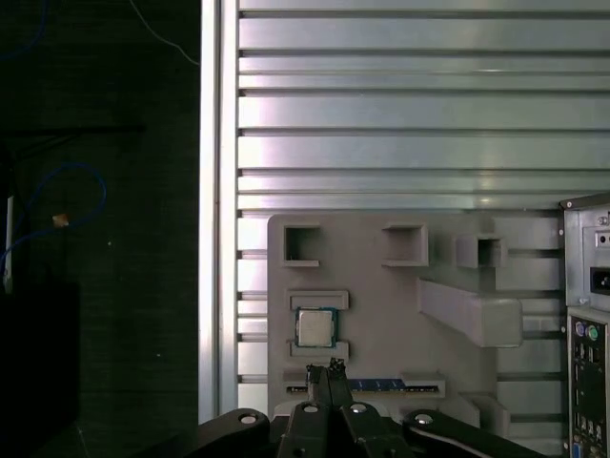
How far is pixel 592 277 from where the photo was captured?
0.341 meters

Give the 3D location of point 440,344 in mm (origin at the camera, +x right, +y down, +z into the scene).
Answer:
(131, 104, 359)

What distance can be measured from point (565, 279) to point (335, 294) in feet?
0.729

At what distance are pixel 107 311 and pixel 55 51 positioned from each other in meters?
0.890

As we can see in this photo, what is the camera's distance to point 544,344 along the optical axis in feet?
1.198

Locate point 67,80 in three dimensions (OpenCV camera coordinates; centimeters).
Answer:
(-79.1, -52.0, 125.1)

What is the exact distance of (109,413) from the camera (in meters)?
1.204

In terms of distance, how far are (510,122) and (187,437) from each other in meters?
0.398

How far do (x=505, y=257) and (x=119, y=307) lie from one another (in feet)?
3.933

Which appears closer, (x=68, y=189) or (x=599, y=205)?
(x=599, y=205)

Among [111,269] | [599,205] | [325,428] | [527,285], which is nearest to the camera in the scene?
[325,428]

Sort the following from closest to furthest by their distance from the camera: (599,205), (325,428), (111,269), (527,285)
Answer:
(325,428), (599,205), (527,285), (111,269)

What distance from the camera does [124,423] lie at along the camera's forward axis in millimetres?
1203

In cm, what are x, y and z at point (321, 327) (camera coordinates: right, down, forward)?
(1.7, 8.4, 34.6)

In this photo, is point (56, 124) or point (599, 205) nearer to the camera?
point (599, 205)

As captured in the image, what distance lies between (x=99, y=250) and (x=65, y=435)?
602mm

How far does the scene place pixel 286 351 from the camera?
0.352m

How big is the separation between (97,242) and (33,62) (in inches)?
25.55

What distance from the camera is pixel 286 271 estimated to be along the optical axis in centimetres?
36.3

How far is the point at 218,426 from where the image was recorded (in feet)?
0.327

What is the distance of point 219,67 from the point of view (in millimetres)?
380

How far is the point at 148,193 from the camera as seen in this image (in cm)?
123.3

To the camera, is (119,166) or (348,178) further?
(119,166)
